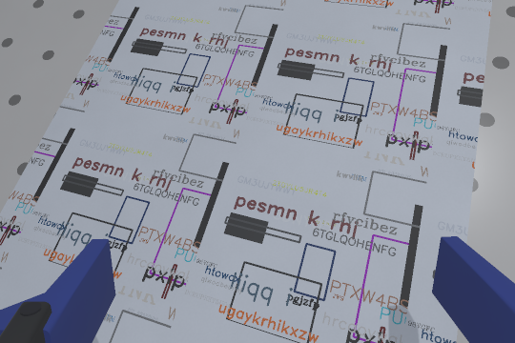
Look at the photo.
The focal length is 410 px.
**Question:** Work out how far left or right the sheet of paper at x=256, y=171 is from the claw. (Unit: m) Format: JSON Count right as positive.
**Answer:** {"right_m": -0.004}

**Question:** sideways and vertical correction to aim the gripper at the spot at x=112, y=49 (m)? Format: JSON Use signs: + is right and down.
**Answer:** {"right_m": -0.087, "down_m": -0.066}

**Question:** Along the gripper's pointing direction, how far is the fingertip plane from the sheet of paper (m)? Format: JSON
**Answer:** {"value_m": 0.062}

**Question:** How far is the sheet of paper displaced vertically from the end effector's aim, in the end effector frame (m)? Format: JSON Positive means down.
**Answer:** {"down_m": -0.013}

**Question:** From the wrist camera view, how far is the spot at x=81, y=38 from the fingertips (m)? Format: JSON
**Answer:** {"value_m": 0.191}

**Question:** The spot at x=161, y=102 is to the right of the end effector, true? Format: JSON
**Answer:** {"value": false}

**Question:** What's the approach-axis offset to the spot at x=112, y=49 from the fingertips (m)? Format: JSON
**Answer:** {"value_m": 0.130}

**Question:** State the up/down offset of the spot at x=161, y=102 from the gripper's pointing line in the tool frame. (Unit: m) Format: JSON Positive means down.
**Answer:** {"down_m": -0.040}

